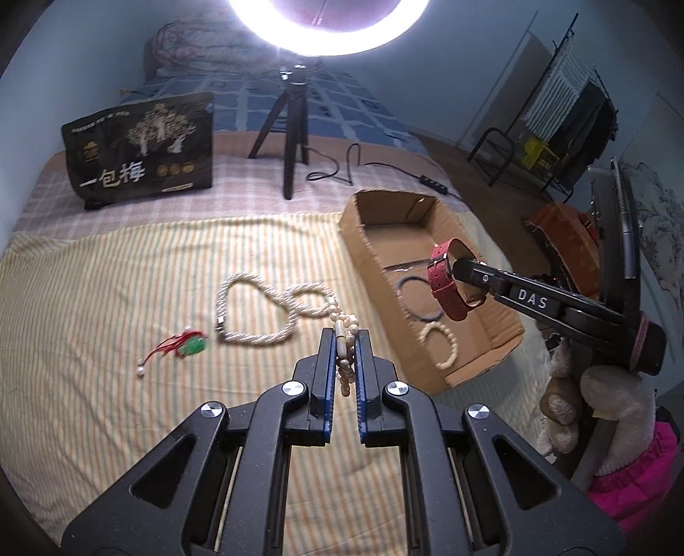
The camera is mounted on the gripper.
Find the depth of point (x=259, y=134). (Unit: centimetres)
Approx. 38.8 centimetres.

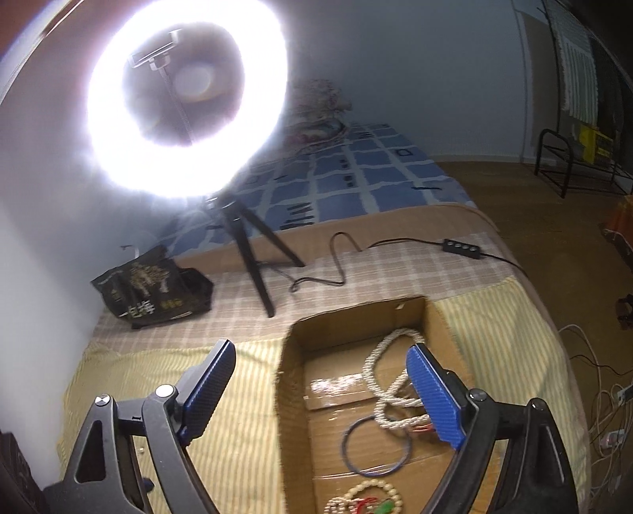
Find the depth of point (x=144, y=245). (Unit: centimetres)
Approx. 69.8 centimetres.

